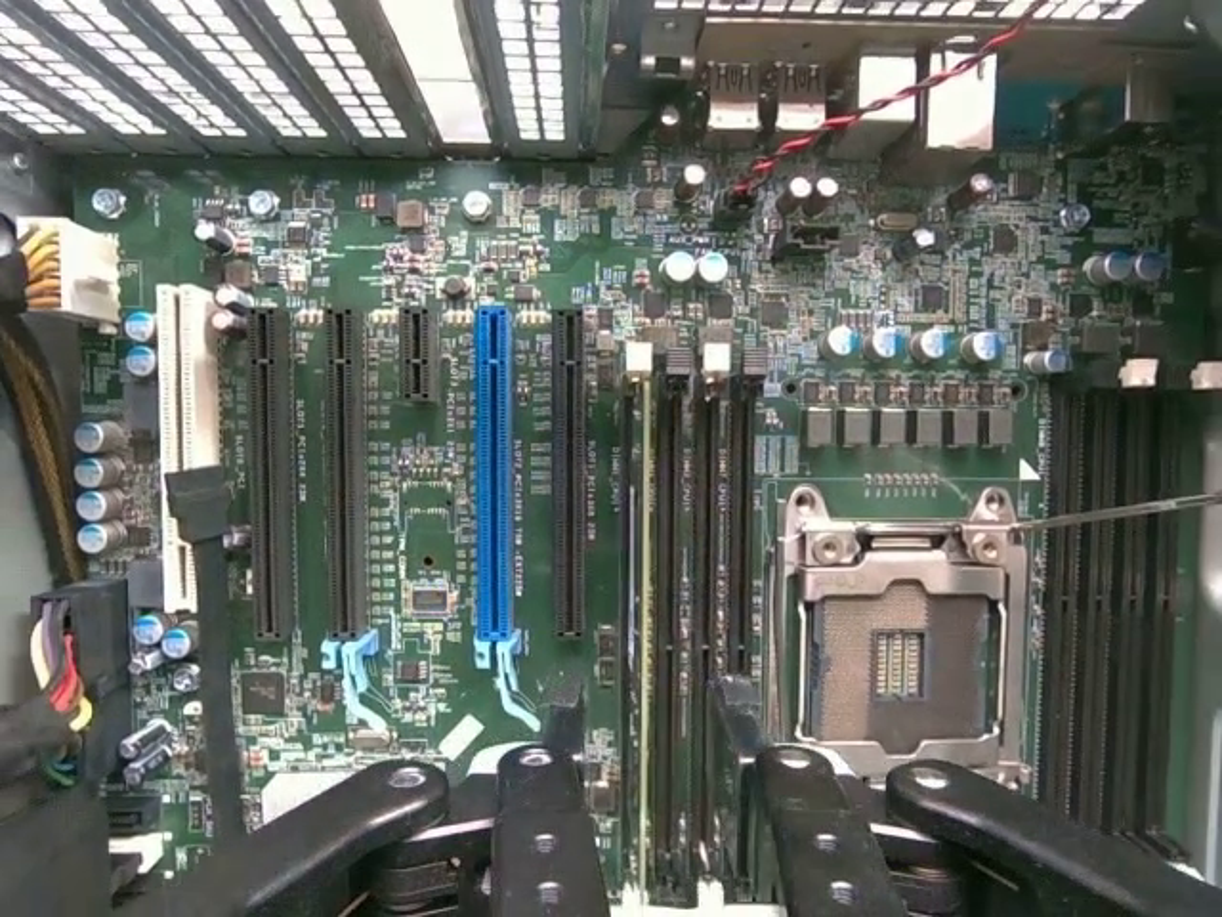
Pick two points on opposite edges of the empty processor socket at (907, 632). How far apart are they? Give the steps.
True size ≈ 6.7 cm
Opposite edges: (799, 632), (1024, 632)
Size in pixels = 1024 − 799 = 225 px
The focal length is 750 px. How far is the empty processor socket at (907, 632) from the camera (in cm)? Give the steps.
Distance from the camera = focal length × true size ÷ size in pixels = 750 × 6.7 ÷ 225 = 22.3 cm
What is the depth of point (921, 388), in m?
0.21
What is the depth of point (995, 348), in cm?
20.8
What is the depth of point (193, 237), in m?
0.20
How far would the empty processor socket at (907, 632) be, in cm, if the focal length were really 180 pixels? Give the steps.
Distance from the camera = focal length × true size ÷ size in pixels = 180 × 6.7 ÷ 225 = 5.4 cm
